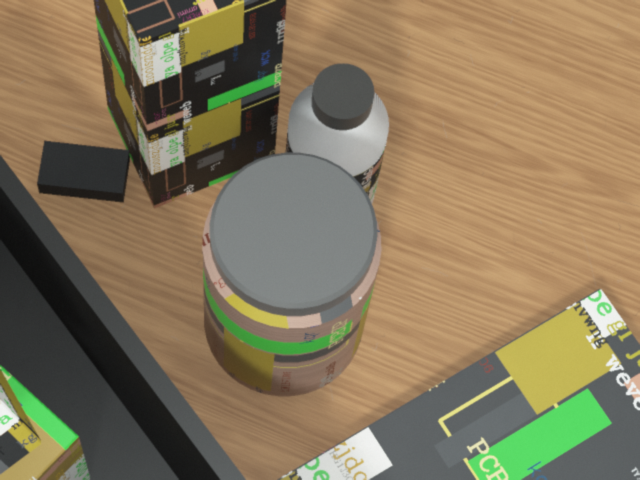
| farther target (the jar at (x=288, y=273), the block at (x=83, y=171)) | block |
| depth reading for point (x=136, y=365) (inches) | 31.8 |
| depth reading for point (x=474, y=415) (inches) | 36.1 |
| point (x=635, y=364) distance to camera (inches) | 36.7 |
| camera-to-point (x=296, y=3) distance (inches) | 40.0 |
